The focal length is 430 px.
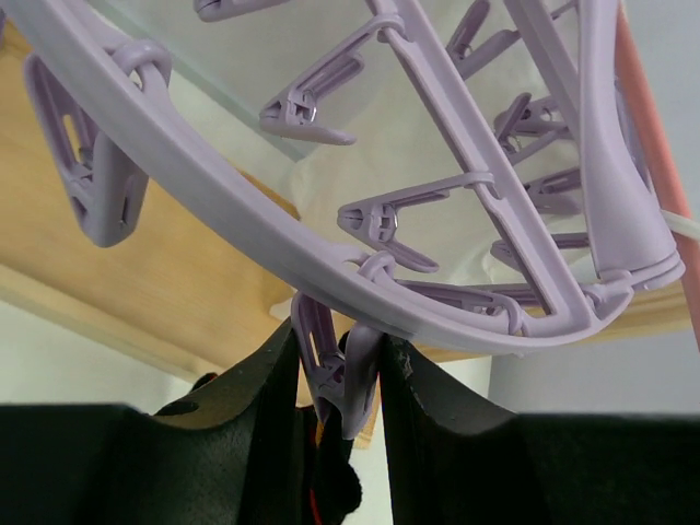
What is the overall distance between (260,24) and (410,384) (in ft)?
1.74

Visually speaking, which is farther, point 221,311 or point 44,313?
point 221,311

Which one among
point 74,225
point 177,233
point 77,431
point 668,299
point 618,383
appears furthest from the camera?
point 618,383

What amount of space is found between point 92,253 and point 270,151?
283mm

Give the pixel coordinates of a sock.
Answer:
(337, 487)

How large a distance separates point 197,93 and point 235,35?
0.09 m

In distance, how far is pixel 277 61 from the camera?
538mm

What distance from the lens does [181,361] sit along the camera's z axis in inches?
16.06

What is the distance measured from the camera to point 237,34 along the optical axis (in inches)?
20.52

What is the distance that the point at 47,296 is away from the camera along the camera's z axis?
0.36 metres

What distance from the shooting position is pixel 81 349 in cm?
40.2

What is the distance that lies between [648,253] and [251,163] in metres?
0.51

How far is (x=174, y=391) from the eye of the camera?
17.46 inches

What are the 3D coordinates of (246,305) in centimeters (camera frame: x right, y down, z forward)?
(-12.5, 4.8, 51.7)

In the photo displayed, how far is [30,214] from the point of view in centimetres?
40.4

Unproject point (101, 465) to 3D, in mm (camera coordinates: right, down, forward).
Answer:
(-19, 15, 32)

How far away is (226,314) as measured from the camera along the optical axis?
1.635ft

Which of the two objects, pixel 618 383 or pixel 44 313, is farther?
pixel 618 383
